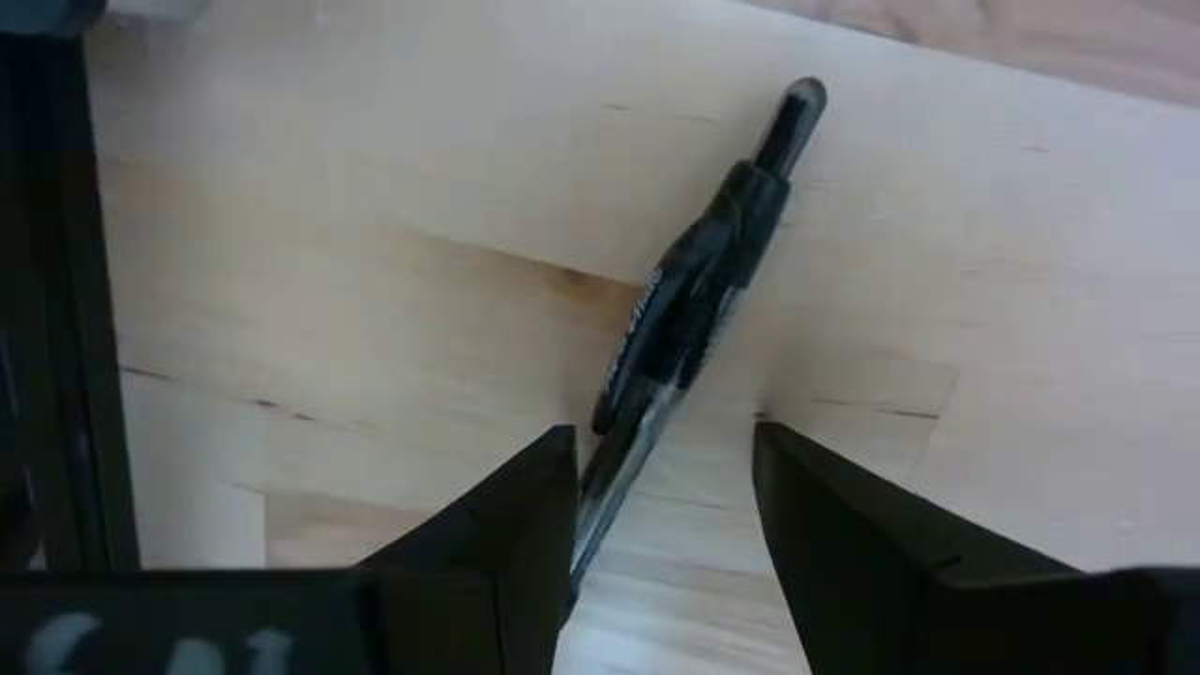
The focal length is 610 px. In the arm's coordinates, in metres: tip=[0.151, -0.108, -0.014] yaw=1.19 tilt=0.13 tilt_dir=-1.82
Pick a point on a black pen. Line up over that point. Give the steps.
Black pen: pixel (694, 302)
Going straight down, the gripper lands at: (662, 449)
Gap right in the image ≈ 0.005 m
Gap up in the image ≈ 0.029 m
Image right, in the arm's axes = (cos(yaw), sin(yaw)) = (cos(1.19), sin(1.19)) = (0.372, 0.928)
Image up, in the arm's axes = (-sin(yaw), cos(yaw)) = (-0.928, 0.372)
Move = gap right × image right + gap up × image up = 0.005 × (0.372, 0.928) + 0.029 × (-0.928, 0.372) = (-0.025, 0.015) m
New position = tip + move = (0.151, -0.108) + (-0.025, 0.015) = (0.126, -0.093) m
Distance to move = √((-0.025)² + 0.015²) = 0.029 m
Lined up before the move (within 0.02 m)? 0.029 ≥ 0.02, so no
